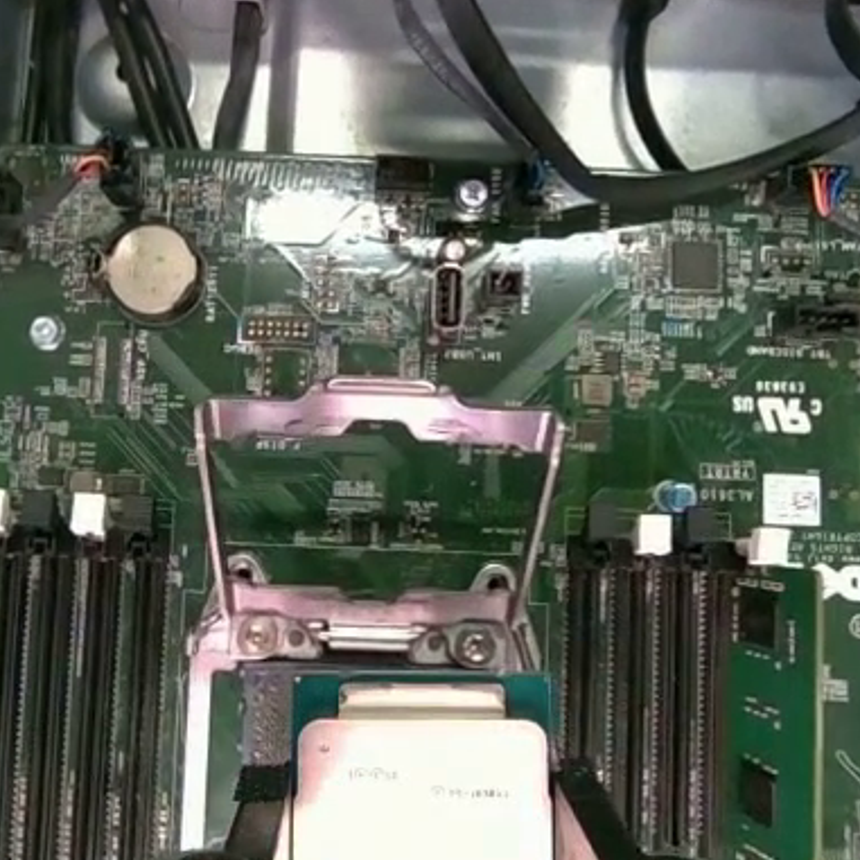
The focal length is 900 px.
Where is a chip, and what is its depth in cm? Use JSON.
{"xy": [752, 779], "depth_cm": 17.9}
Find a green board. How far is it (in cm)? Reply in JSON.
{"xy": [732, 350], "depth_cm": 20.3}
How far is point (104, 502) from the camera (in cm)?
18.0
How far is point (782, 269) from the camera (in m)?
0.205
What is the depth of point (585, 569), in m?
0.193
